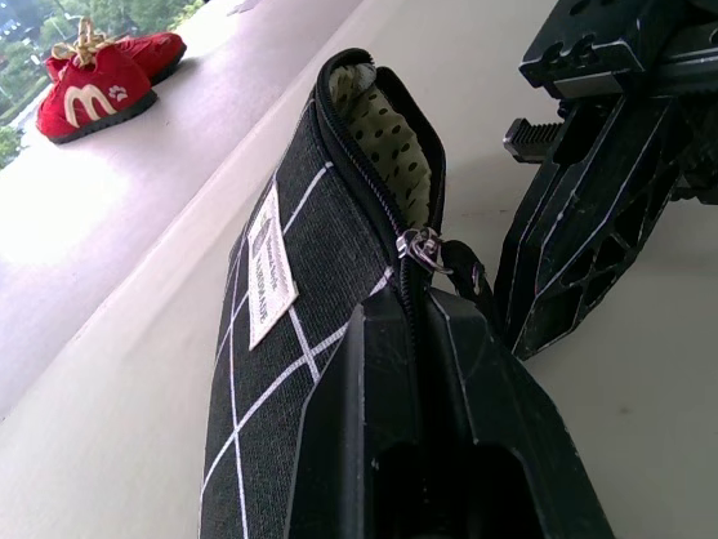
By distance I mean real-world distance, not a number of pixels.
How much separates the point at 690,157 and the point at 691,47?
1.12 inches

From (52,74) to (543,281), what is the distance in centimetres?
57.4

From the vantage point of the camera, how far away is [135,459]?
0.19m

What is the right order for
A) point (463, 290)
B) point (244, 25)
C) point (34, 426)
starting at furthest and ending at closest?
1. point (244, 25)
2. point (34, 426)
3. point (463, 290)

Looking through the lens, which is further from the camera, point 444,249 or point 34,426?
point 34,426

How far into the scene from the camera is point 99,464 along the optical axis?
19.6cm

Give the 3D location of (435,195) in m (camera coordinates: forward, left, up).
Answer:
(0.153, -0.023, 0.022)

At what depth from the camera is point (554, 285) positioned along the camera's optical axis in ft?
0.42

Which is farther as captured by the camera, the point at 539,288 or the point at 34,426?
the point at 34,426

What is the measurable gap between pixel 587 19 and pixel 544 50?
0.01 meters

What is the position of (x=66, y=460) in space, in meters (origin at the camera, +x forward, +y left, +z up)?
(0.204, 0.120, -0.079)

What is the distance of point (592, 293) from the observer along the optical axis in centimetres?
13.8

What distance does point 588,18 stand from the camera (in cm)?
13.5

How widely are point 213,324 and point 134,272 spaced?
0.09 m

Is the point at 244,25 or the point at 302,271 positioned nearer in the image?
the point at 302,271

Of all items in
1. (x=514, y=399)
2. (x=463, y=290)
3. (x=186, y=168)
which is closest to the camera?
(x=514, y=399)

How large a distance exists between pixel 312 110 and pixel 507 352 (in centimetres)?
10.8

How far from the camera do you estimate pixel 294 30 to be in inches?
20.45

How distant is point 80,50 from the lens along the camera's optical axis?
0.50 metres

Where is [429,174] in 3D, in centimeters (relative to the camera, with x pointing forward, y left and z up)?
(15.6, -2.2, 2.9)

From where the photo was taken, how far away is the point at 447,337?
0.07 metres

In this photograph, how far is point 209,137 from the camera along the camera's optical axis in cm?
39.5

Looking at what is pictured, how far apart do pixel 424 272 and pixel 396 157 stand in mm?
67
